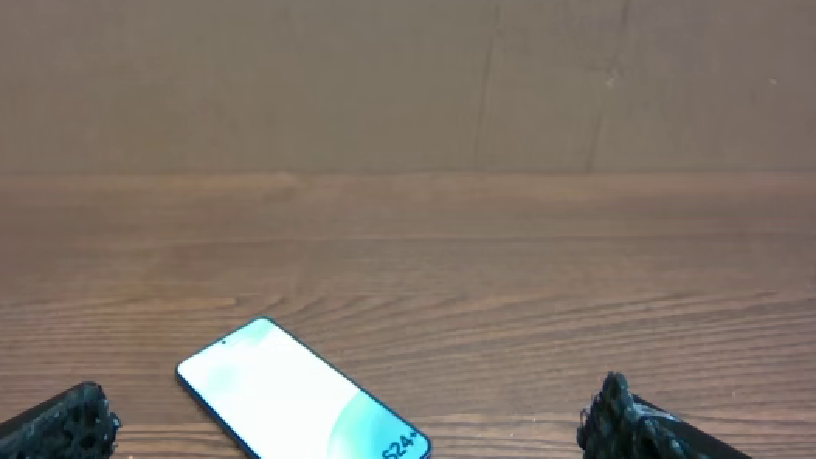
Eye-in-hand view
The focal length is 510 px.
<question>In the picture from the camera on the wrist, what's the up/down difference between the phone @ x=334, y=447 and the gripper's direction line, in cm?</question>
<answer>15.1 cm down</answer>
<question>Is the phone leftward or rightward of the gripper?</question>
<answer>Left</answer>
